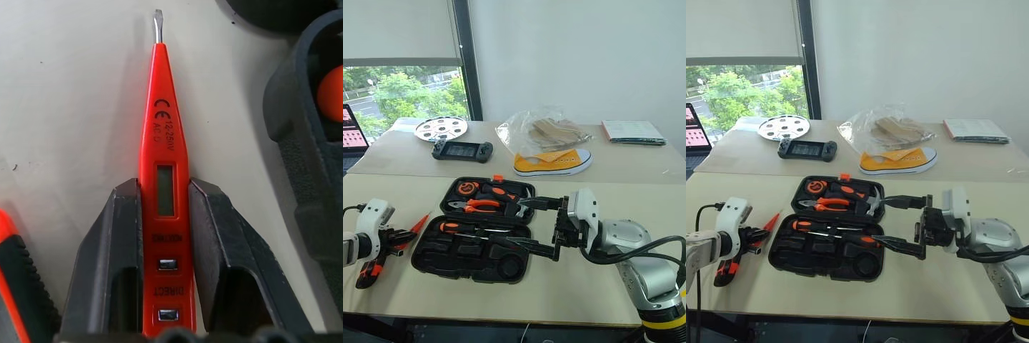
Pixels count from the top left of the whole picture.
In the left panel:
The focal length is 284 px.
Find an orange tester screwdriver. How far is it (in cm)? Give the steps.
Pixel: (163, 143)
Edge pixels: (138, 173), (188, 171)
Span in pixels = sqrt((188 - 138)^2 + (173 - 171)^2) = 50 px
True span: about 1.6 cm
Depth = focal length * true span / span in pixels = 284 * 1.6 / 50 = 9.1 cm
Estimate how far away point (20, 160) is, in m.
0.101
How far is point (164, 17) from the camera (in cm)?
11.1
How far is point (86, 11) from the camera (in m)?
0.110
